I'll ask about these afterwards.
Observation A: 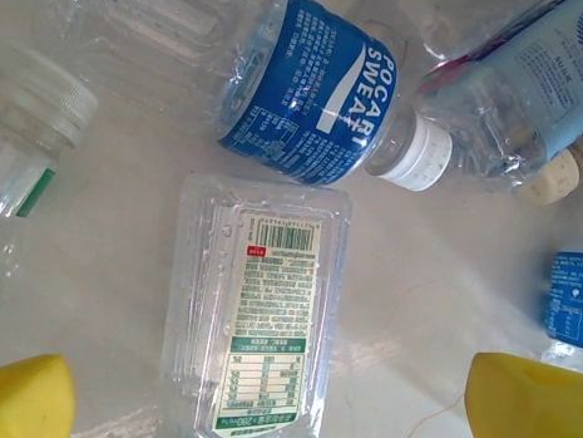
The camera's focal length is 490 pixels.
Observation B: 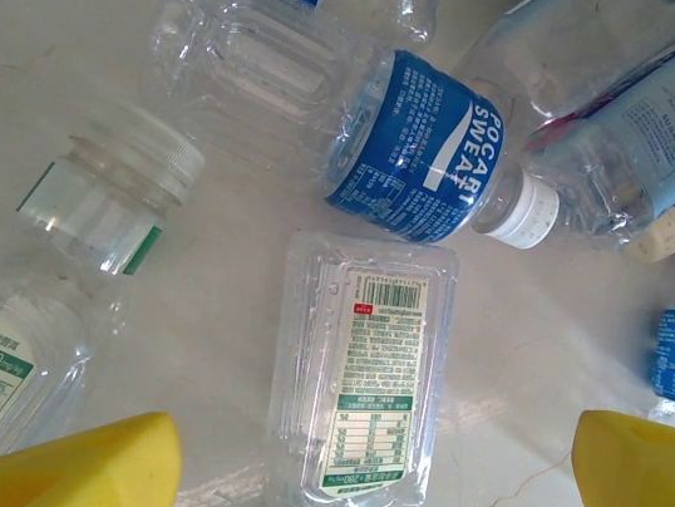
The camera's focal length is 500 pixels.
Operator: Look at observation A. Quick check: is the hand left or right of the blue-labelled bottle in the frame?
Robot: left
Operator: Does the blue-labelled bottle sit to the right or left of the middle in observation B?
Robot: right
